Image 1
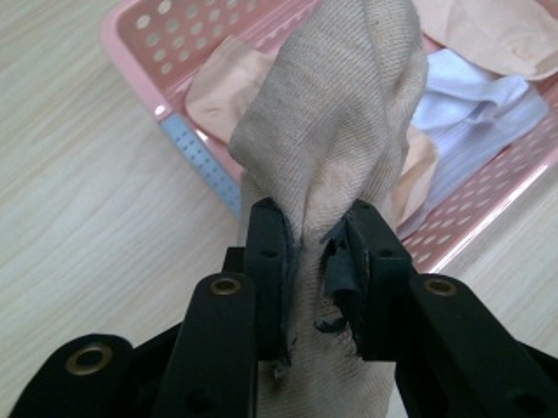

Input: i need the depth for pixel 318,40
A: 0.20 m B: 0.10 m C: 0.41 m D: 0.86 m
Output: B: 0.10 m
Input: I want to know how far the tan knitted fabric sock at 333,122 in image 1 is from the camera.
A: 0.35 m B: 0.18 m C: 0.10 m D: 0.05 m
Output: C: 0.10 m
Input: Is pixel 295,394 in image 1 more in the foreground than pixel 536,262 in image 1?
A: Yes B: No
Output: A: Yes
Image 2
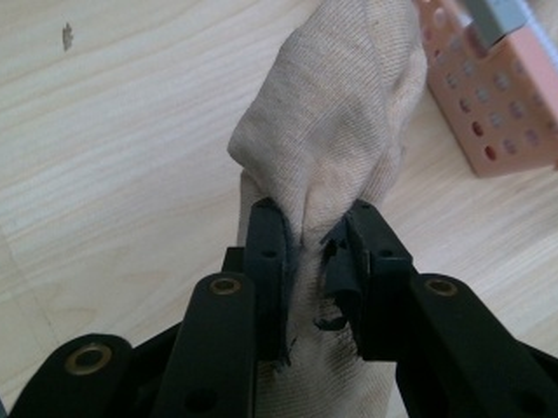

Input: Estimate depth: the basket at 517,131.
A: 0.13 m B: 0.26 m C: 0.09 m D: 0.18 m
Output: D: 0.18 m
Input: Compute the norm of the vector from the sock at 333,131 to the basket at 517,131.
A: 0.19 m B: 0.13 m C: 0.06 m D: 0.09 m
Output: B: 0.13 m
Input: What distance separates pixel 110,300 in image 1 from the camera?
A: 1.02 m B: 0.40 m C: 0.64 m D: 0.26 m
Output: D: 0.26 m
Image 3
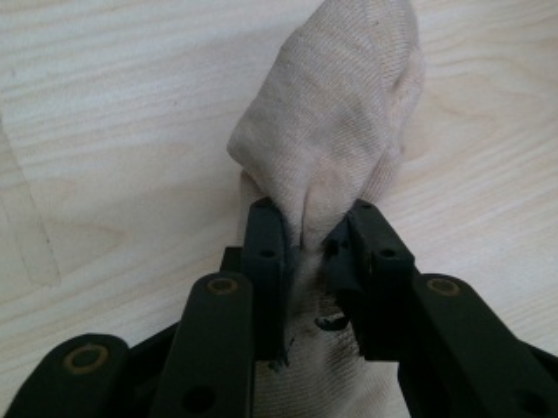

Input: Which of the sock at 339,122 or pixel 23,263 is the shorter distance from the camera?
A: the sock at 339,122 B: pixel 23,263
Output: A: the sock at 339,122
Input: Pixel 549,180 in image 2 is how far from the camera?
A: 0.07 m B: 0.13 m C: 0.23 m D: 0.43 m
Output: C: 0.23 m
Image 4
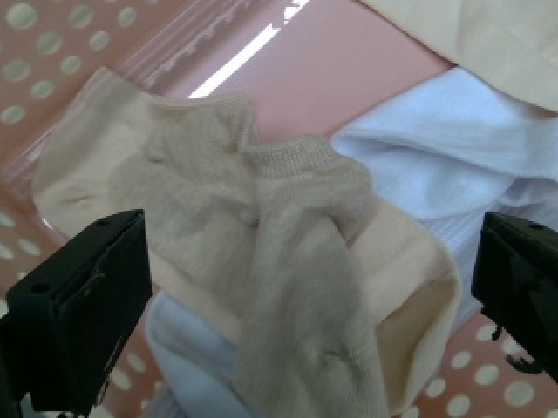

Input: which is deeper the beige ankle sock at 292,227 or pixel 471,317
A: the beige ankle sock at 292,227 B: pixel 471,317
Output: B: pixel 471,317
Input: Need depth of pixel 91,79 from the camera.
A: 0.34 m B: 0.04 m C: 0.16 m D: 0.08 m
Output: C: 0.16 m
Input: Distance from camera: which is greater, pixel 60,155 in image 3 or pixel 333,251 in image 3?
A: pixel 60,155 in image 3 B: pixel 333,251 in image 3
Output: A: pixel 60,155 in image 3
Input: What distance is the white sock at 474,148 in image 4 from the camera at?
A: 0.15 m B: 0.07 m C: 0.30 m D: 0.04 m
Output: A: 0.15 m
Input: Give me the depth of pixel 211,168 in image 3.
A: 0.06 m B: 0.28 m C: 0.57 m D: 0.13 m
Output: D: 0.13 m
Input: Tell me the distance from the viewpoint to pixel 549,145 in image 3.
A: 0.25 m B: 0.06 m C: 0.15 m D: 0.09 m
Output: C: 0.15 m
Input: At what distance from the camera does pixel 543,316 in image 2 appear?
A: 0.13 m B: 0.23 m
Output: B: 0.23 m
